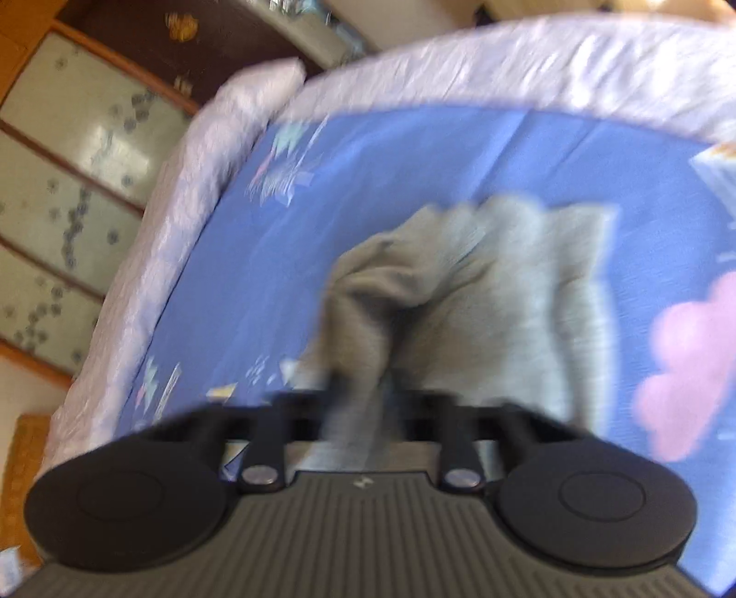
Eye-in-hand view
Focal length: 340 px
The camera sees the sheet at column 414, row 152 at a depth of 26 cm.
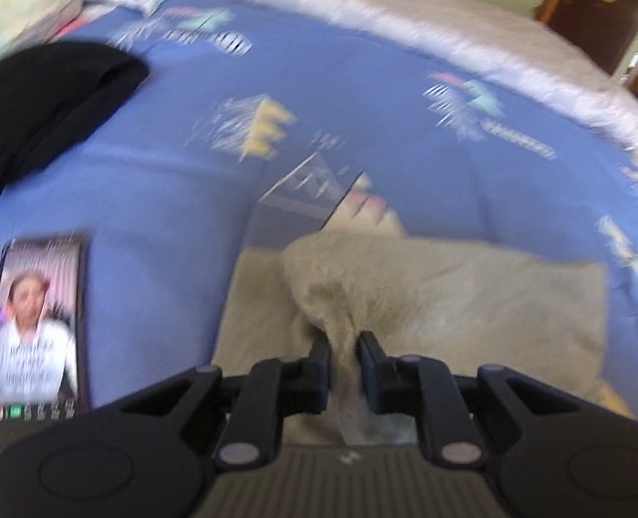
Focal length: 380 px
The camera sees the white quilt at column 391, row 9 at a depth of 72 cm.
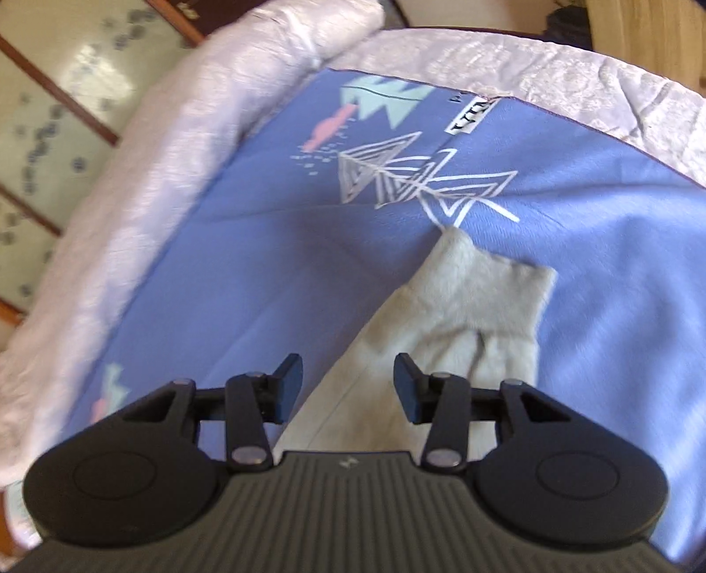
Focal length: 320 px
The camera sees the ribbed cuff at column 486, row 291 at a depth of 17 cm.
